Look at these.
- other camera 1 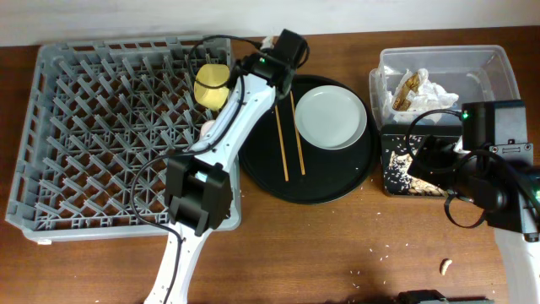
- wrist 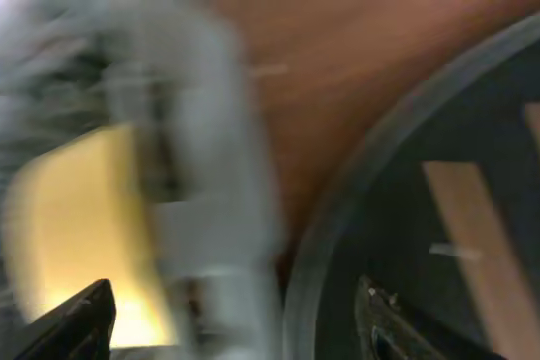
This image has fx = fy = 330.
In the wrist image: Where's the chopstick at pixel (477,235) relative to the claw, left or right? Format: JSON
{"result": "right"}
